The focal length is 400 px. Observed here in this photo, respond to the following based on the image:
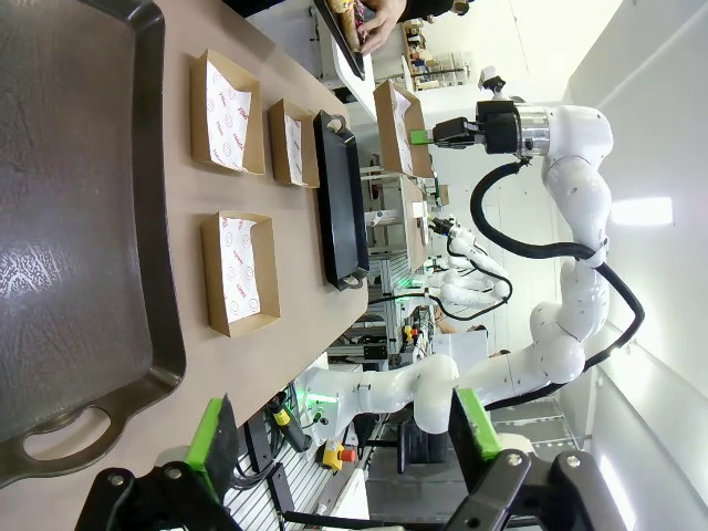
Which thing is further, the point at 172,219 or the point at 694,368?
the point at 694,368

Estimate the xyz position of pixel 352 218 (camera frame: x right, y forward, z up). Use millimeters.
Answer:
(-2, 1027, 134)

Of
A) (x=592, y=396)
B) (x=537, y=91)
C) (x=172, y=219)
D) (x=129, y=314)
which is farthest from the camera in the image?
(x=537, y=91)

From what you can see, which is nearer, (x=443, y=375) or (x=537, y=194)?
(x=443, y=375)

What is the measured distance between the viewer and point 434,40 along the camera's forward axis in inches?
154.51

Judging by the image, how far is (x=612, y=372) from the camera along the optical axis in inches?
125.41

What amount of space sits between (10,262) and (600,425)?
4463mm

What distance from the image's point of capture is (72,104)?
0.250 m

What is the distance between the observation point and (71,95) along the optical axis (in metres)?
0.248

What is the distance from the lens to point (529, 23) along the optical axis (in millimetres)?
3392

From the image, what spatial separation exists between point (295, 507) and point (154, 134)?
906mm

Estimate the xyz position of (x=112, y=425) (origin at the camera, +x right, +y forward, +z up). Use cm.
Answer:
(-18.7, 25.6, -12.0)

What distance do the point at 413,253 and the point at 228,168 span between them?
2057 mm

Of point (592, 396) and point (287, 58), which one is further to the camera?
point (592, 396)

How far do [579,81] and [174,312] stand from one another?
14.687 feet

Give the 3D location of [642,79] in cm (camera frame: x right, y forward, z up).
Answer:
(222.6, 225.0, 147.4)

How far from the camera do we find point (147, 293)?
337 millimetres

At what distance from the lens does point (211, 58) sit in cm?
42.4

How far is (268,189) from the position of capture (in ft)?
1.967

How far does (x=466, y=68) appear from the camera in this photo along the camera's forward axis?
402.1 centimetres

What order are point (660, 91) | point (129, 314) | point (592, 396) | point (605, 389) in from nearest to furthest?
1. point (129, 314)
2. point (660, 91)
3. point (605, 389)
4. point (592, 396)

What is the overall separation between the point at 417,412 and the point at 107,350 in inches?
30.38

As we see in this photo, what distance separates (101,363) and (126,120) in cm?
22.0
